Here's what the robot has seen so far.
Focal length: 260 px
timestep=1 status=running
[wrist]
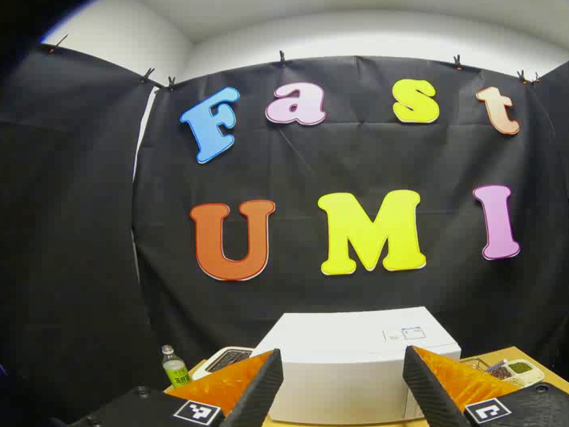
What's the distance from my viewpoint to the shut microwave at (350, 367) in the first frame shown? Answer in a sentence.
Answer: It's about 353 mm away.
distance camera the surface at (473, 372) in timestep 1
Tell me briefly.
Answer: About 74 mm.
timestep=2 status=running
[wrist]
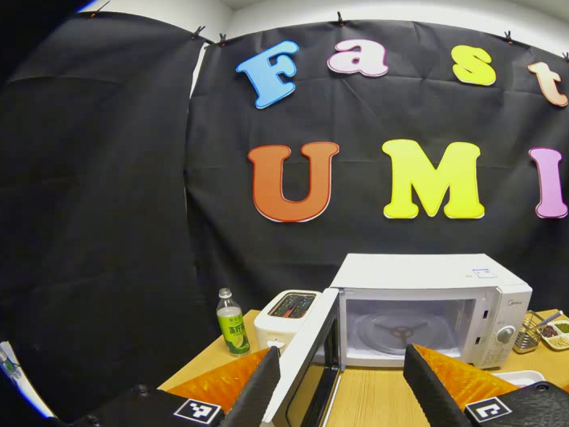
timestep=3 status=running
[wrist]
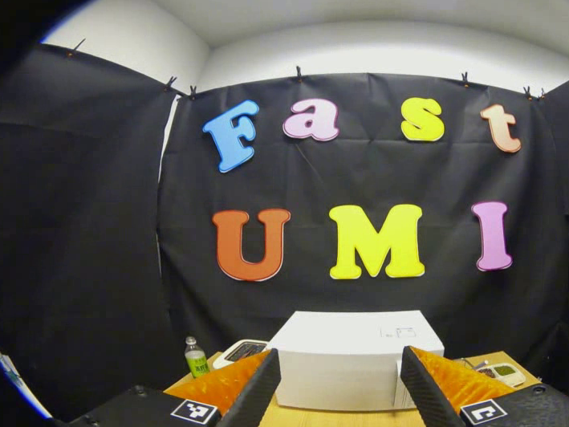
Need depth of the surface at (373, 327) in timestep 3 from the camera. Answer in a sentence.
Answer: The camera is 549 mm from the surface at (373, 327) in timestep 3.
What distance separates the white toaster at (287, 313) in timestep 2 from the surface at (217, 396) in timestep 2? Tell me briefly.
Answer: Around 446 mm, point to point.
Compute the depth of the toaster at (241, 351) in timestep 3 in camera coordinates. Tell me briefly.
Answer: Looks like 609 mm.
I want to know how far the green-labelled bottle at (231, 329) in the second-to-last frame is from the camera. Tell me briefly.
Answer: Maybe 530 mm.
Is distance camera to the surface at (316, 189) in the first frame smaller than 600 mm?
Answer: Nope.
